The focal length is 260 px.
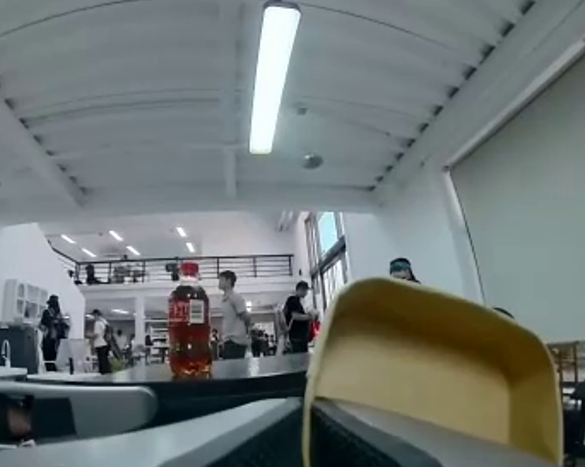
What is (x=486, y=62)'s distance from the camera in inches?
63.40

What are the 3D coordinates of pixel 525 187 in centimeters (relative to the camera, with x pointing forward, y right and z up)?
(158.2, 180.0, 42.3)

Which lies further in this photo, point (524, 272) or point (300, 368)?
point (524, 272)

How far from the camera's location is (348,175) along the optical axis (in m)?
3.140

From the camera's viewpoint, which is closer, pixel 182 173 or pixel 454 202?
pixel 454 202

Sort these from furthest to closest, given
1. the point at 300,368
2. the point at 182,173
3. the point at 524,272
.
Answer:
the point at 182,173 > the point at 524,272 > the point at 300,368

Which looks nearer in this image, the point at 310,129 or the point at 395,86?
the point at 395,86

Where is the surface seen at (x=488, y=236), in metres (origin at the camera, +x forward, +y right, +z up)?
(1.926, 1.714, 0.016)

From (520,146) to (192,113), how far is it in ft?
8.781

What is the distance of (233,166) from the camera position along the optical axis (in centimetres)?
253.2

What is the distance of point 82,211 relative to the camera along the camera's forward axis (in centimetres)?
266.2

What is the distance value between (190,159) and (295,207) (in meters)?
1.320

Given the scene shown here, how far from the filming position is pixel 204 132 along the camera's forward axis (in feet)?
7.451

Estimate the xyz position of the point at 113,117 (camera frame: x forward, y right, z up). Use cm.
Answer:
(191.1, -150.9, 102.4)

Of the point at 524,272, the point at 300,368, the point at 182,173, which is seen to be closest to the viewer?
the point at 300,368

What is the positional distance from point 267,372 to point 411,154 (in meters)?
2.931

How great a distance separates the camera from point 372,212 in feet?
11.294

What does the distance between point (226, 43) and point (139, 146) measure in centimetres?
135.3

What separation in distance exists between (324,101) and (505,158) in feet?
5.235

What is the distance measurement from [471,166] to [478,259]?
87.4cm

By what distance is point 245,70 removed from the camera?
176.6 centimetres

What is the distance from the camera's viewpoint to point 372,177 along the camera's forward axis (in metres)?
3.204

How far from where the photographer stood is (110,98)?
1743 mm
